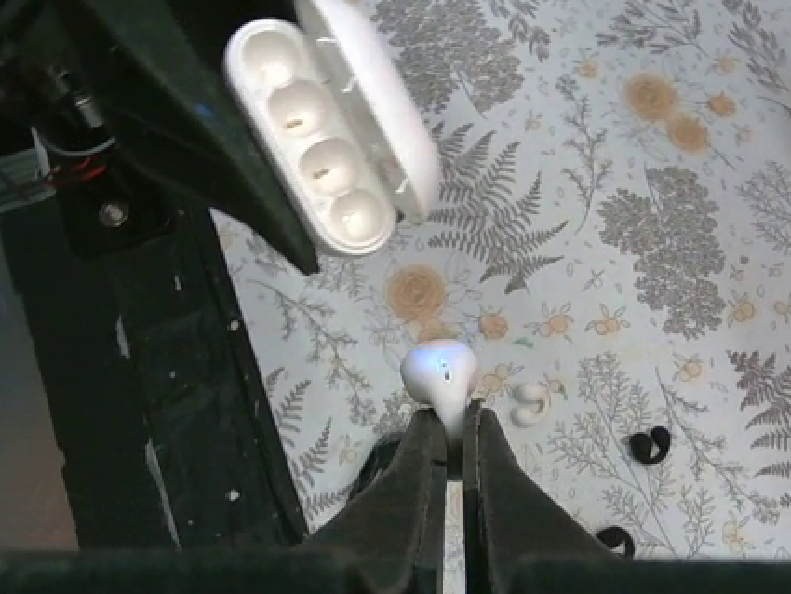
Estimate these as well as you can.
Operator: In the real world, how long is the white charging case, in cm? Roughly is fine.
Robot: The true length of the white charging case, not its pixel size, is 6 cm.
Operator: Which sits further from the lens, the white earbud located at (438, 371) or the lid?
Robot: When the lid and the white earbud located at (438, 371) are compared by camera distance, the farther is the lid.
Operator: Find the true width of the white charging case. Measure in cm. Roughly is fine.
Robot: Measured across, the white charging case comes to 4 cm.
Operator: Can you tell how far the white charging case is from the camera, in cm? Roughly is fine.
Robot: From the lens, the white charging case is about 20 cm away.
